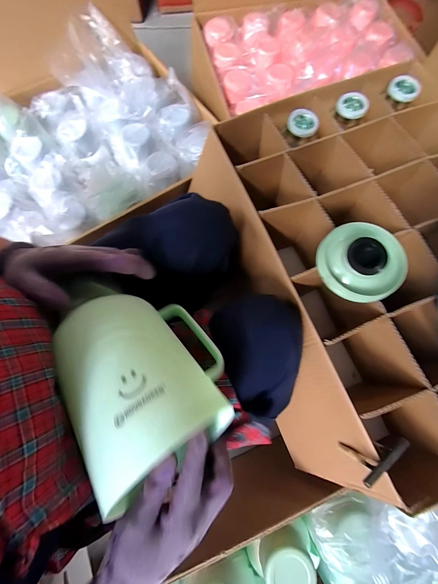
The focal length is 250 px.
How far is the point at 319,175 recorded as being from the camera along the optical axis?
591 millimetres

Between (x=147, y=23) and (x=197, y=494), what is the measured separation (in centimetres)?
170.0

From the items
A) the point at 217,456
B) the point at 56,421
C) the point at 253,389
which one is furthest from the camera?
the point at 253,389

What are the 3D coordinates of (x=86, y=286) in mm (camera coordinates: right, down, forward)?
(-154, -7, 289)

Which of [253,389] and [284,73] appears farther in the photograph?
[284,73]

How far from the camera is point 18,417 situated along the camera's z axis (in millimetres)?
181

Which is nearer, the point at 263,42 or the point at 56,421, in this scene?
the point at 56,421

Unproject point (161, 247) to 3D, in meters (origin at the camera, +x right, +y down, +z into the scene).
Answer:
(-0.078, -0.061, 0.339)

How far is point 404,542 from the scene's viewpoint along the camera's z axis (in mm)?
398

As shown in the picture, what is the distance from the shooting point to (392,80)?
519 mm

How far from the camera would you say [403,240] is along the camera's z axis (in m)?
0.431

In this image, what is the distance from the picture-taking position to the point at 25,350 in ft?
0.680

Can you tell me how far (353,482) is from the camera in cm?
37.7

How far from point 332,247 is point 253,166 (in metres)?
0.216

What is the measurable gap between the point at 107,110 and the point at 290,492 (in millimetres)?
1006

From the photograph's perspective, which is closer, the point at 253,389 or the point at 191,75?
the point at 253,389

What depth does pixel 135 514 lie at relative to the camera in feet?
0.706

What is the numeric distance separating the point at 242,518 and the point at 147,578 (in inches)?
12.49

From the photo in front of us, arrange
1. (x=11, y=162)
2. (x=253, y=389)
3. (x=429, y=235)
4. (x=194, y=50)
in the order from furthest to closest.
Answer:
(x=194, y=50) → (x=11, y=162) → (x=429, y=235) → (x=253, y=389)

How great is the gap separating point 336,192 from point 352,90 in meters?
0.260

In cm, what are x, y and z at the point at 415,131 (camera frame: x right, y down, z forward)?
(42.3, -34.4, 53.3)

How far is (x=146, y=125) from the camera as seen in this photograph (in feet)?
2.205

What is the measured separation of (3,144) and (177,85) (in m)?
0.509
